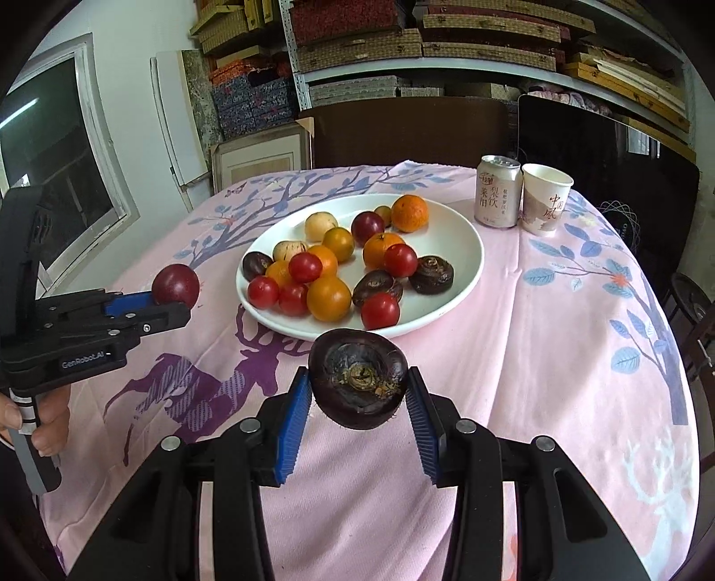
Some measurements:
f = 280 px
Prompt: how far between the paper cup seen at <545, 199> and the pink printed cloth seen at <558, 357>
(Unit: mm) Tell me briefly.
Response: About 201mm apart.

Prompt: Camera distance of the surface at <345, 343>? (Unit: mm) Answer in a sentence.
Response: That's 116mm.

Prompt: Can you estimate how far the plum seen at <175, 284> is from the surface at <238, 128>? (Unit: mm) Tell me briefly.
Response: 1524mm or so.

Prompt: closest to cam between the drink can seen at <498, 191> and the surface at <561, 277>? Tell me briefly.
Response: Looks like the surface at <561, 277>.

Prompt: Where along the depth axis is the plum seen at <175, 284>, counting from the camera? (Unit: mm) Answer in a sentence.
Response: The depth is 168mm.

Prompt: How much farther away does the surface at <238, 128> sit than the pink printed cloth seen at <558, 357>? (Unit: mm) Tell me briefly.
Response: 1030mm, approximately.

